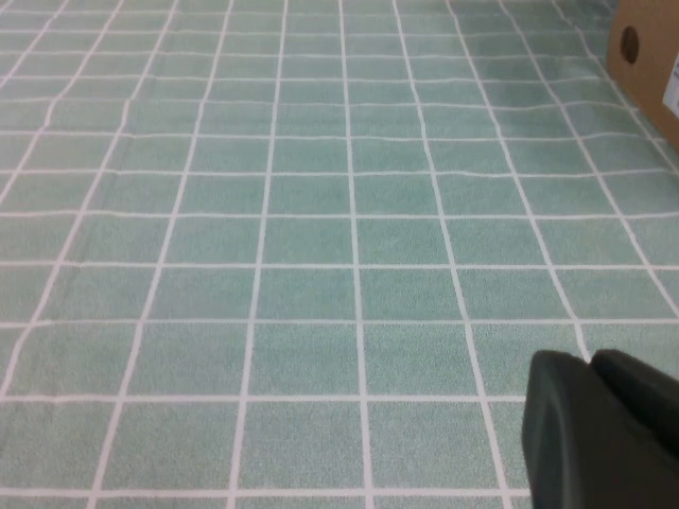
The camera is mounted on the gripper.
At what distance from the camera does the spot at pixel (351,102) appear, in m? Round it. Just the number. 0.43
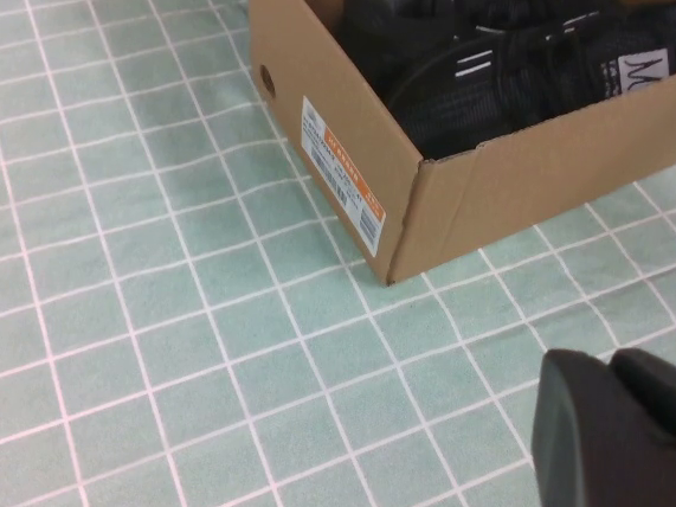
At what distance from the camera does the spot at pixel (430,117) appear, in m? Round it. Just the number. 0.46
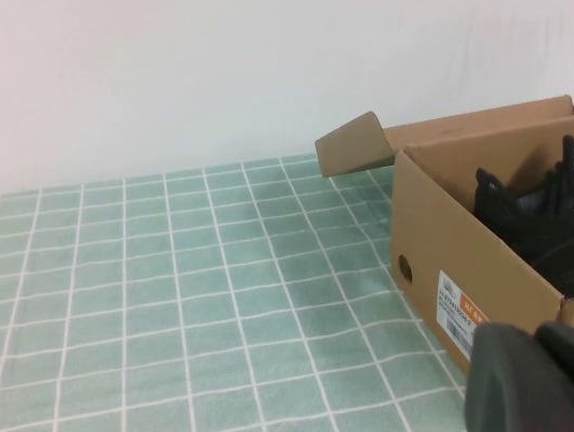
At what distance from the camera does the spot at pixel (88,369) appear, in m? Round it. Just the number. 0.50
